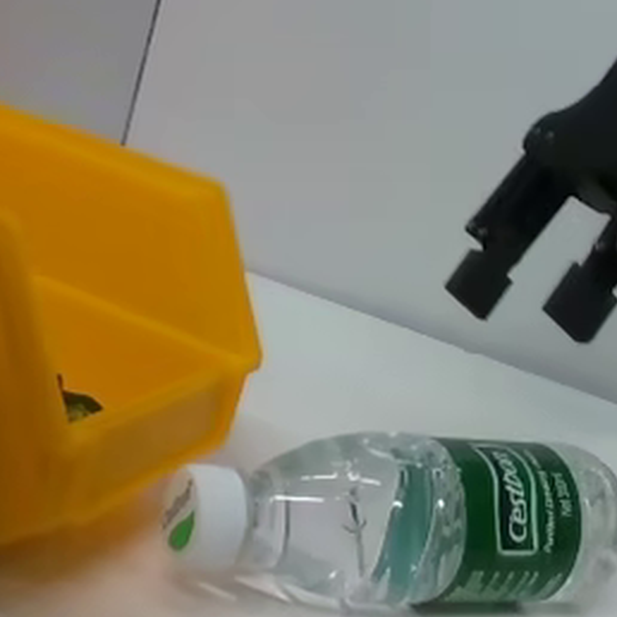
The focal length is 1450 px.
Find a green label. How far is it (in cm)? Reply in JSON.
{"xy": [517, 484], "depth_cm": 53.1}
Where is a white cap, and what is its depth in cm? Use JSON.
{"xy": [204, 524], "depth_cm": 47.4}
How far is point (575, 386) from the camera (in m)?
0.901
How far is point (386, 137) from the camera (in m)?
0.897
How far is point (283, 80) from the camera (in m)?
0.902
